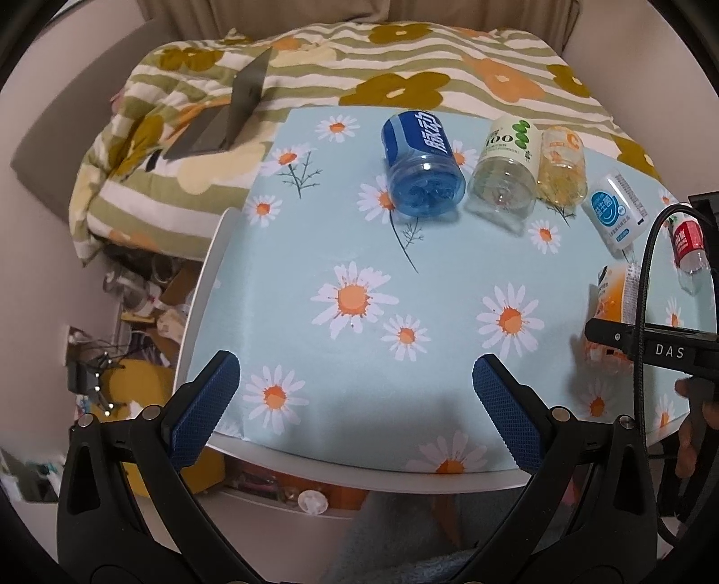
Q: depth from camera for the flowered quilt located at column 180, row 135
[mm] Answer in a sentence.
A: The flowered quilt located at column 180, row 135 has a depth from the camera of 636 mm.
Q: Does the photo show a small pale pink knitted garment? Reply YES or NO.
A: NO
